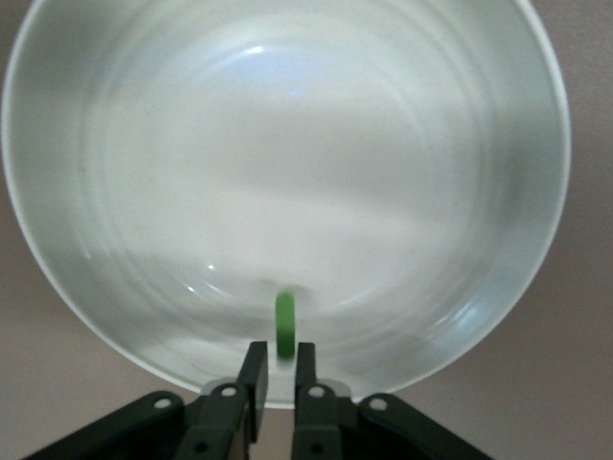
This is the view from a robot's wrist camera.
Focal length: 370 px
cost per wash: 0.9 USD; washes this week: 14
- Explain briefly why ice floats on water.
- Ice floats because it is less dense than liquid water.
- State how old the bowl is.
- Can't tell from the photo.
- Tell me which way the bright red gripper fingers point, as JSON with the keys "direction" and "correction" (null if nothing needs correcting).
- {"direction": "up", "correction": "The gripper fingers are black, not bright red."}
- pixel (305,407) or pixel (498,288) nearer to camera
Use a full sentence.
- Of pixel (305,407) and pixel (498,288), nearest the camera position is pixel (305,407).
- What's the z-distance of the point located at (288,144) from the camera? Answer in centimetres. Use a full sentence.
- The distance between the lens and the point located at (288,144) is 14.3 centimeters.
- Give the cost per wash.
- The cost per wash is 0.9 USD.
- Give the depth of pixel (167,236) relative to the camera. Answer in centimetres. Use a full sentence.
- Pixel (167,236) has a depth from the camera of 16.1 centimeters.
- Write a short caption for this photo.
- A black gripper reaches over the edge of a pale round bowl.
